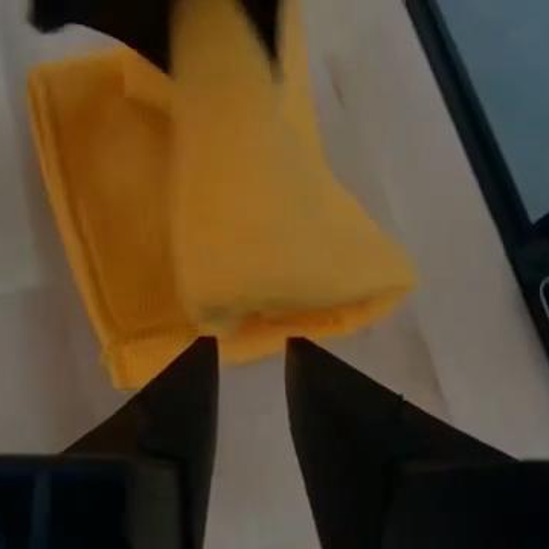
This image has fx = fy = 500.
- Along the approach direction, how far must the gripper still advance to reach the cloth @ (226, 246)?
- 2.5 centimeters
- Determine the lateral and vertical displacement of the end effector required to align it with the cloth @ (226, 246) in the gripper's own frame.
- 0.7 centimeters left and 2.0 centimeters up
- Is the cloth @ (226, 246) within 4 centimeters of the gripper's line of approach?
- Yep
